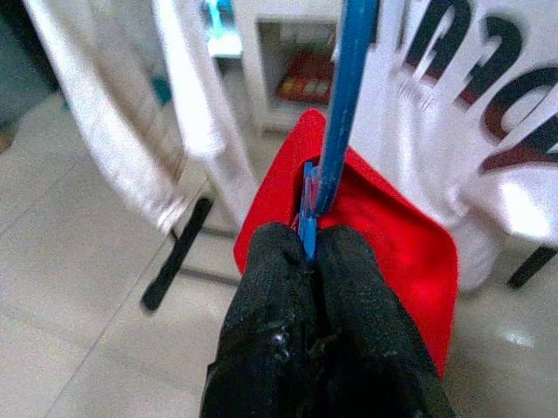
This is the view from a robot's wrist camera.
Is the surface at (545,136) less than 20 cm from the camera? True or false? false
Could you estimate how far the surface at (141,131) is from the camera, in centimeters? 45.9 cm
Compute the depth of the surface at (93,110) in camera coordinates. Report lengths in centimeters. 37.8 cm
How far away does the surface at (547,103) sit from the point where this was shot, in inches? 13.1 in
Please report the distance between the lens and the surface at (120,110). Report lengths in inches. 16.8 in
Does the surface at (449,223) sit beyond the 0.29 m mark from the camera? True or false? true
